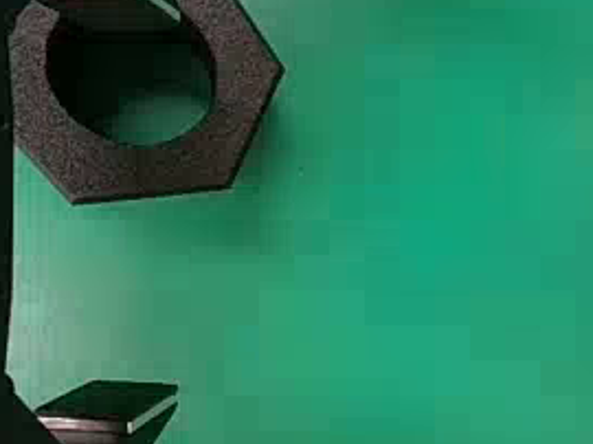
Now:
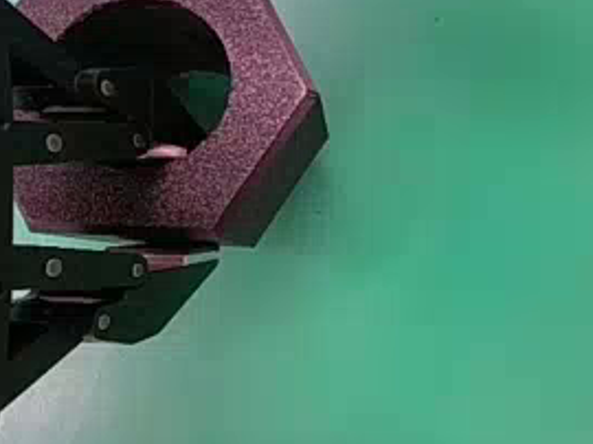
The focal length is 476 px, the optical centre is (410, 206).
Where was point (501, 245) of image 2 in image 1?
[474, 191]
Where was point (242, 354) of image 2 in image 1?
[242, 305]
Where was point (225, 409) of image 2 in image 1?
[230, 355]
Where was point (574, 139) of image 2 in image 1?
[537, 89]
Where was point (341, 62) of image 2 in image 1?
[314, 24]
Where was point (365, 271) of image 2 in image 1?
[350, 222]
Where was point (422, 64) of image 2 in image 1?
[392, 23]
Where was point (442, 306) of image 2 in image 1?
[423, 250]
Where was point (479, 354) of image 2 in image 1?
[459, 292]
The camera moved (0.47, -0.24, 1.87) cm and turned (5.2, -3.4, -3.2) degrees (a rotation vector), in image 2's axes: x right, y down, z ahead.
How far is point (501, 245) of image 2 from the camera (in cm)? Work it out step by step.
In image 1: (474, 191)
Lens distortion: small
Without the rotation = (474, 191) rotated by (-5.2, 3.4, 3.2) degrees = (503, 239)
Parallax in y = 239 − 245 = -6 px, too small to triangulate
Estimated depth ≈ 26.8 cm
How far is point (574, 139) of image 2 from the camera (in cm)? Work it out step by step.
In image 1: (537, 89)
Lens distortion: small
Without the rotation = (537, 89) rotated by (-5.2, 3.4, 3.2) degrees = (570, 140)
Parallax in x = 570 − 574 = -4 px, too small to triangulate
Estimated depth ≈ 28.1 cm
